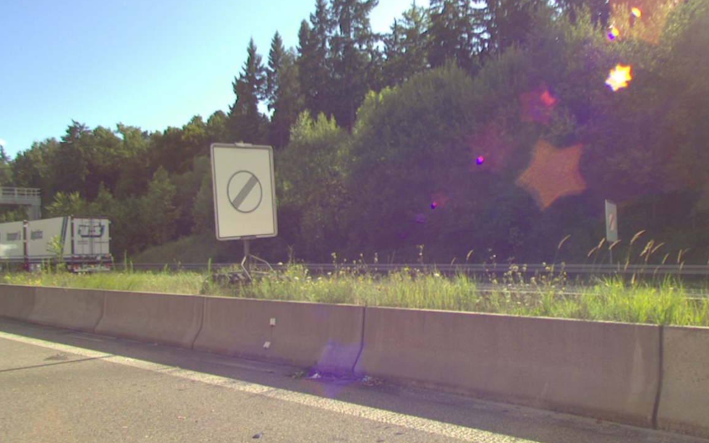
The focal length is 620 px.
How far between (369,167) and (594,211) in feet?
40.1

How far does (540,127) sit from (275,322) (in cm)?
2429

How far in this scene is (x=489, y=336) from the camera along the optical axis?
6380mm

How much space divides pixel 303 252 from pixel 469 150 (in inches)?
533

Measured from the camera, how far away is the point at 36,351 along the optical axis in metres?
10.0

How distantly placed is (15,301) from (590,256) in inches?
910

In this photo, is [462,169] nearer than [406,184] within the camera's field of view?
Yes

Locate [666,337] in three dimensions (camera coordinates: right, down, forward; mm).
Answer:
(2682, 960, 5166)

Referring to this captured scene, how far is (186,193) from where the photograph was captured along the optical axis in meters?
64.6

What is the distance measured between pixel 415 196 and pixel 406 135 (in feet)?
10.9

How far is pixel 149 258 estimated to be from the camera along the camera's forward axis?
5535 cm

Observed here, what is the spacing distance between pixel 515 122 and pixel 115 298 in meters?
21.7

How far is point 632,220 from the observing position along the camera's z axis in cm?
2668

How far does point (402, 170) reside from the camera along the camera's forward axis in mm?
31781

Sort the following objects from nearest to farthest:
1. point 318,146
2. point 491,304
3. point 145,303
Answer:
1. point 491,304
2. point 145,303
3. point 318,146

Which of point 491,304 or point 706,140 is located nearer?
point 491,304

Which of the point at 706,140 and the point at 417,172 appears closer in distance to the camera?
the point at 706,140

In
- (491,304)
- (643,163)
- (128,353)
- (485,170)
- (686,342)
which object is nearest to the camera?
(686,342)

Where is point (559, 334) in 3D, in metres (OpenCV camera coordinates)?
(1.97, 1.06, 5.81)

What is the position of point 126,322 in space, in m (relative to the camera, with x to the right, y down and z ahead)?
(-4.22, 1.84, 11.55)

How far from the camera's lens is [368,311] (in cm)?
755

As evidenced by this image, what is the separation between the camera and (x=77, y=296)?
520 inches

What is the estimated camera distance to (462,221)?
3081 centimetres
